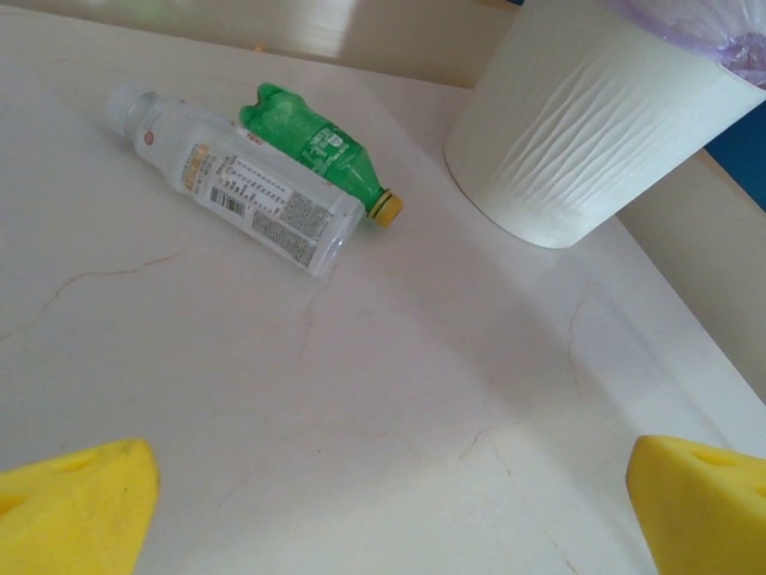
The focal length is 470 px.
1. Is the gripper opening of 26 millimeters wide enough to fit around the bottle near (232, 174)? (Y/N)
N
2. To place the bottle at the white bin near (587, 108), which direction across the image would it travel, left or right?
right
